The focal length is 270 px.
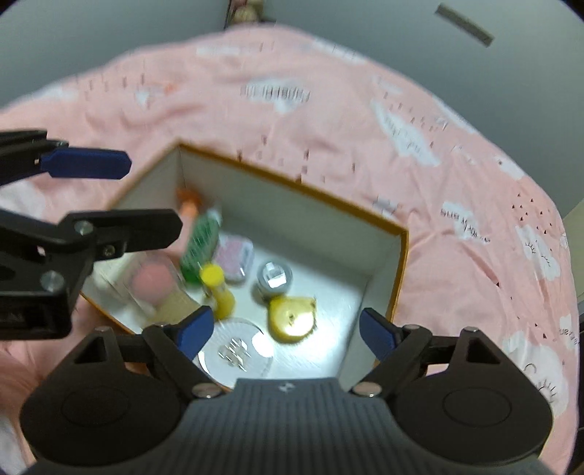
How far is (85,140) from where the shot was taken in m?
0.34

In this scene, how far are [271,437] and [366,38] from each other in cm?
215.3

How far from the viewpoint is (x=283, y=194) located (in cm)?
31.8

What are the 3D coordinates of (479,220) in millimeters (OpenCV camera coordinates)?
(473, -66, 561)

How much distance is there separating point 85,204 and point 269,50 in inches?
27.68

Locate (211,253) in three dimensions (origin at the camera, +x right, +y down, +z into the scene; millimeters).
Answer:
(-95, 8, 322)

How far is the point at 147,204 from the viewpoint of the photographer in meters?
0.30

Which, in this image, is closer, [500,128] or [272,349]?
[272,349]

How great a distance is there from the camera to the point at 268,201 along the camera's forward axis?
1.102 feet

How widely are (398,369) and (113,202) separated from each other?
0.29 m

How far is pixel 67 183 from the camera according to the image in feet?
1.02

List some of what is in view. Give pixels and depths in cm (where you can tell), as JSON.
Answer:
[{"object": "pink packet", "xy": [235, 258], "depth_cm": 33.8}, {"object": "grey can", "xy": [274, 280], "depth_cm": 31.4}, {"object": "pink-lidded jar", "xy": [153, 281], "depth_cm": 27.3}, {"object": "yellow-capped bottle", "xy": [219, 289], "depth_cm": 25.7}, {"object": "green bottle", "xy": [201, 245], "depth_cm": 31.3}, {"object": "clear round lid", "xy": [235, 353]}]

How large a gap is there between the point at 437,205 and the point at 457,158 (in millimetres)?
310

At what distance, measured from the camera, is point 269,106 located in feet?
1.83

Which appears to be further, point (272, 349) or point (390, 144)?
point (390, 144)

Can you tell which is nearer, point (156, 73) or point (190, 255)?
point (190, 255)

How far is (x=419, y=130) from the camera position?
0.68m

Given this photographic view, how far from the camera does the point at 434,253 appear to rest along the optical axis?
35.2cm
